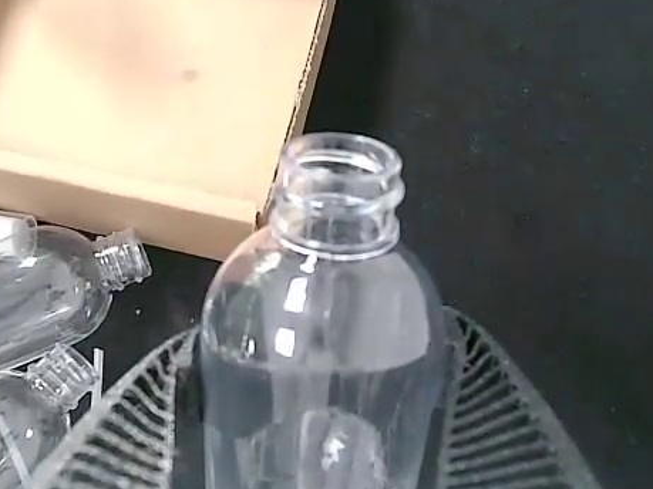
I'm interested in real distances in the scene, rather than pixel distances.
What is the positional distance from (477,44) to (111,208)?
0.547 ft

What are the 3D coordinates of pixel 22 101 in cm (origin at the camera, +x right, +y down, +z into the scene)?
(-12.5, -5.9, 26.7)

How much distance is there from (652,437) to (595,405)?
21mm

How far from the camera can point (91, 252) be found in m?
0.23

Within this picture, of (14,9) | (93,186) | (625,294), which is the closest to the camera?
(93,186)

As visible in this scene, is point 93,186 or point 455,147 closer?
point 93,186

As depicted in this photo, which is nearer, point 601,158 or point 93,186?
point 93,186

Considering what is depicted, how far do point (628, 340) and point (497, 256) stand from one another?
0.177 ft

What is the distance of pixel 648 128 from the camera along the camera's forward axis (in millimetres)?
262

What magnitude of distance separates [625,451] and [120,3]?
267 mm

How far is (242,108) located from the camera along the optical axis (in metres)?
0.27

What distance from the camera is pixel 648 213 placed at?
249mm

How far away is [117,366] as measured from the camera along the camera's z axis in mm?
228

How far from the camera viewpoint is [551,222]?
248 mm

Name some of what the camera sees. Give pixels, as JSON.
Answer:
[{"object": "upright clear bottle", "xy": [322, 280]}]

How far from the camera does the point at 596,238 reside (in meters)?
0.24

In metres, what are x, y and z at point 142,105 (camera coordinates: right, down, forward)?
(-0.075, -0.057, 0.267)

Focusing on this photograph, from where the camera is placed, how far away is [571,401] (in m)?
0.22
